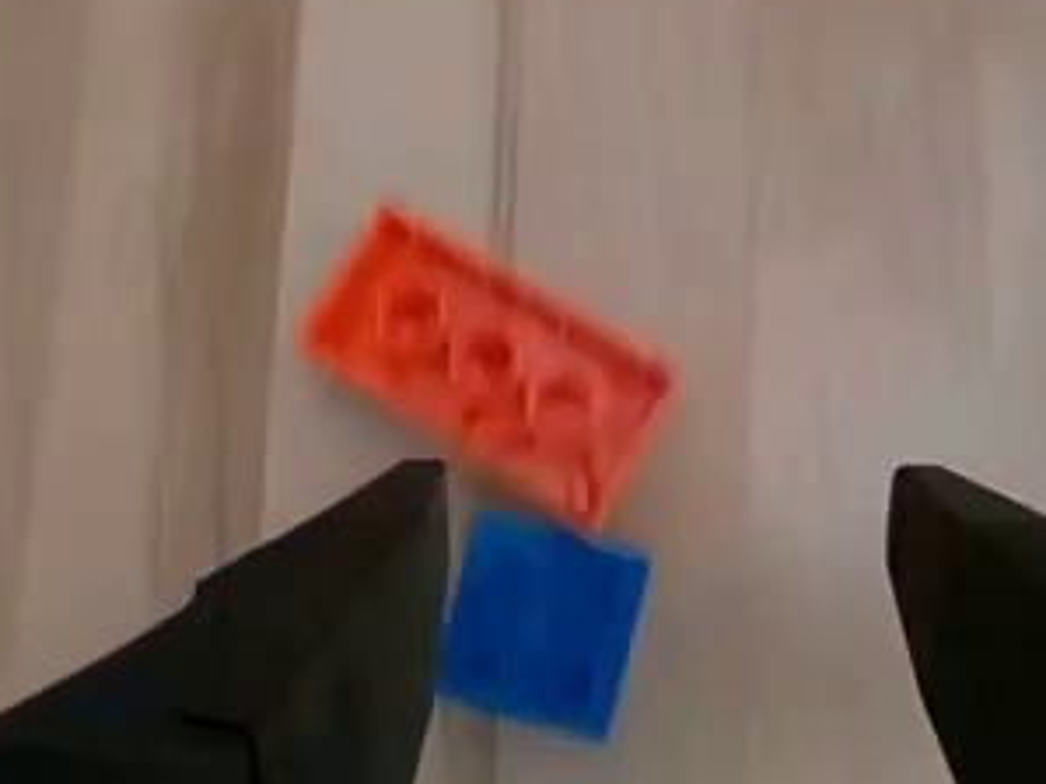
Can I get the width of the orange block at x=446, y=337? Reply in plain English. From the image, the width of the orange block at x=446, y=337 is estimated at 3.0 cm.
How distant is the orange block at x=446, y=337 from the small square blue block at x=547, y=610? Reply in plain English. The small square blue block at x=547, y=610 and the orange block at x=446, y=337 sit about 5.1 cm from each other.
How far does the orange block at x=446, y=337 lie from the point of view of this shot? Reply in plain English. Seen from the camera, the orange block at x=446, y=337 lies at a depth of 20.6 cm.
